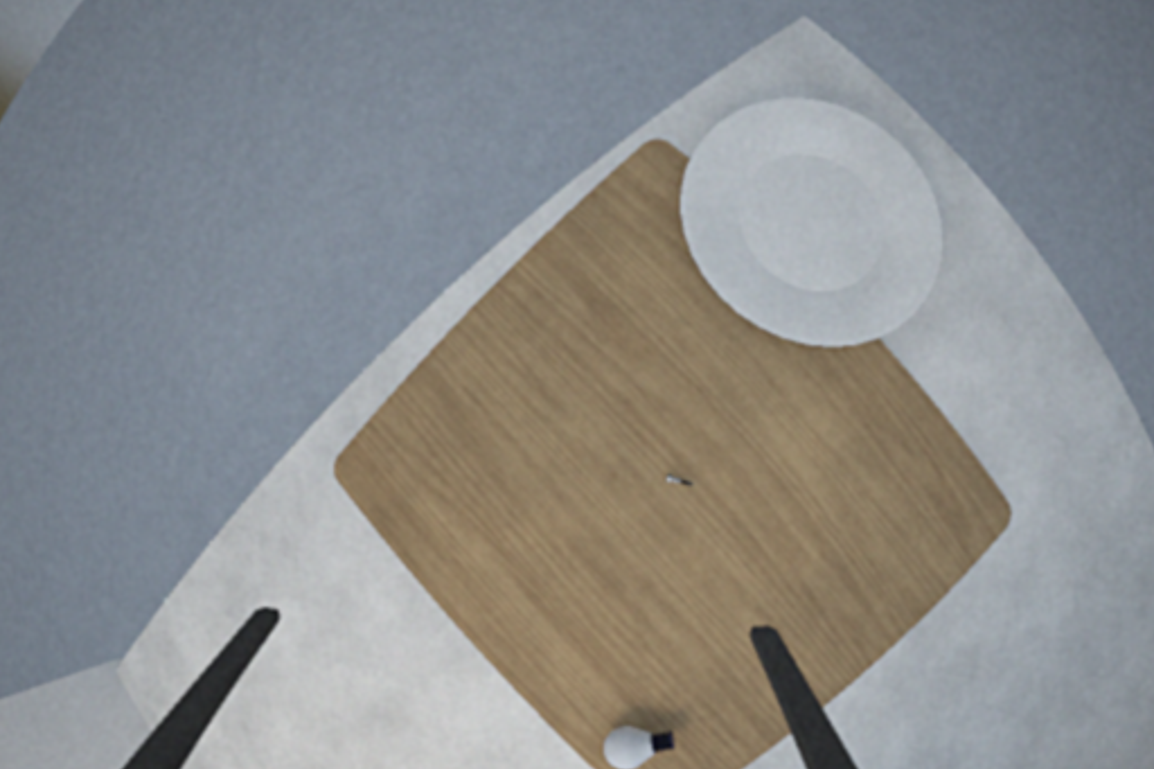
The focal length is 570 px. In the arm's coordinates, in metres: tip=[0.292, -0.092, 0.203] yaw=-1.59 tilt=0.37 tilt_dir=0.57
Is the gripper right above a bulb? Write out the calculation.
Bulb: at (634, 745)
Going straight down, the gripper lands at: (627, 507)
Offset right in the image ≈ 0.014 m
Offset up in the image ≈ -0.150 m
Image right, in the arm's axes = (cos(yaw), sin(yaw)) = (cos(-1.59), sin(-1.59)) = (-0.019, -1.000)
Image up, in the arm's axes = (-sin(yaw), cos(yaw)) = (1.000, -0.019)
Move = offset right * image right + offset up * image up = 0.014 * (-0.019, -1.000) + (-0.150) * (1.000, -0.019) = (-0.150, -0.011) m
Target = tip + move = (0.292, -0.092) + (-0.150, -0.011) = (0.142, -0.103) m
Length of the move = sqrt((-0.150)^2 + (-0.011)^2) = 0.150 m
Lined up (within 0.02 m)? 0.150 >= 0.02, so no
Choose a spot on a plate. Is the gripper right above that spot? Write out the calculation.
Plate: at (812, 222)
Going straight down, the gripper lands at: (627, 507)
Offset right in the image ≈ 0.118 m
Offset up in the image ≈ 0.182 m
Image right, in the arm's axes = (cos(yaw), sin(yaw)) = (cos(-1.59), sin(-1.59)) = (-0.019, -1.000)
Image up, in the arm's axes = (-sin(yaw), cos(yaw)) = (1.000, -0.019)
Move = offset right * image right + offset up * image up = 0.118 * (-0.019, -1.000) + 0.182 * (1.000, -0.019) = (0.180, -0.121) m
Target = tip + move = (0.292, -0.092) + (0.180, -0.121) = (0.472, -0.213) m
Length of the move = sqrt(0.180^2 + (-0.121)^2) = 0.217 m
Lined up (within 0.02 m)? 0.217 >= 0.02, so no
